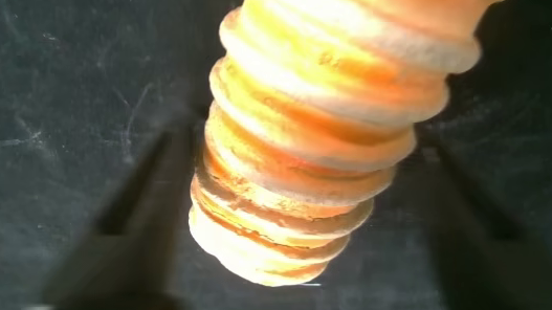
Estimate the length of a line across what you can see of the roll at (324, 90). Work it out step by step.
True size ≈ 5.9 cm
Opposite edges: (219, 33), (414, 139)
Size in pixels = √((414 - 219)² + (139 - 33)²) = 222 px
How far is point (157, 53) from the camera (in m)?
0.111
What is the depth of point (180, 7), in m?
0.100
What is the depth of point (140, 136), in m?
0.137
